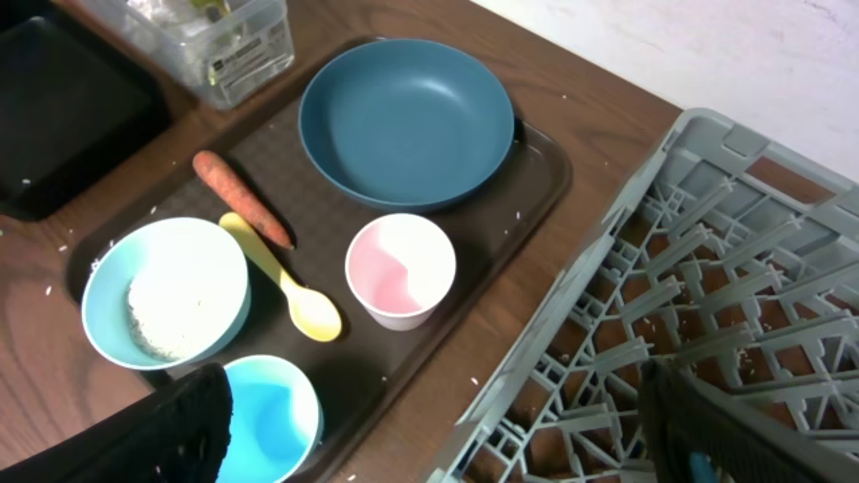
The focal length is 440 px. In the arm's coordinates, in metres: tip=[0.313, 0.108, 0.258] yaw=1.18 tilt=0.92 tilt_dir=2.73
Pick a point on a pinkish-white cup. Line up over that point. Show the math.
Pinkish-white cup: pixel (400, 256)
Where the gripper would land: (412, 452)
Offset right in the image ≈ -0.014 m
Offset up in the image ≈ 0.139 m
Image right, in the arm's axes = (cos(yaw), sin(yaw)) = (cos(1.18), sin(1.18)) = (0.381, 0.925)
Image up, in the arm's axes = (-sin(yaw), cos(yaw)) = (-0.925, 0.381)
Move = offset right × image right + offset up × image up = -0.014 × (0.381, 0.925) + 0.139 × (-0.925, 0.381) = (-0.134, 0.040) m
Target = tip + move = (0.313, 0.108) + (-0.134, 0.040) = (0.179, 0.148) m
Distance to move = √((-0.134)² + 0.040²) = 0.140 m
Lined up before the move (within 0.02 m)? 0.140 ≥ 0.02, so no
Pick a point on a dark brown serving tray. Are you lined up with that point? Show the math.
Dark brown serving tray: pixel (359, 368)
Where the gripper would land: (412, 452)
Offset right in the image ≈ -0.044 m
Offset up in the image ≈ 0.061 m
Image right, in the arm's axes = (cos(yaw), sin(yaw)) = (cos(1.18), sin(1.18)) = (0.381, 0.925)
Image up, in the arm's axes = (-sin(yaw), cos(yaw)) = (-0.925, 0.381)
Move = offset right × image right + offset up × image up = -0.044 × (0.381, 0.925) + 0.061 × (-0.925, 0.381) = (-0.073, -0.017) m
Target = tip + move = (0.313, 0.108) + (-0.073, -0.017) = (0.240, 0.091) m
Distance to move = √((-0.073)² + (-0.017)²) = 0.075 m
Lined up (within 0.02 m)? 0.075 ≥ 0.02, so no
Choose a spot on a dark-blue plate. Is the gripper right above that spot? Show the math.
Dark-blue plate: pixel (407, 113)
Where the gripper would land: (412, 452)
Offset right in the image ≈ -0.014 m
Offset up in the image ≈ 0.323 m
Image right, in the arm's axes = (cos(yaw), sin(yaw)) = (cos(1.18), sin(1.18)) = (0.381, 0.925)
Image up, in the arm's axes = (-sin(yaw), cos(yaw)) = (-0.925, 0.381)
Move = offset right × image right + offset up × image up = -0.014 × (0.381, 0.925) + 0.323 × (-0.925, 0.381) = (-0.304, 0.110) m
Target = tip + move = (0.313, 0.108) + (-0.304, 0.110) = (0.009, 0.218) m
Distance to move = √((-0.304)² + 0.110²) = 0.323 m
Lined up (within 0.02 m)? 0.323 ≥ 0.02, so no
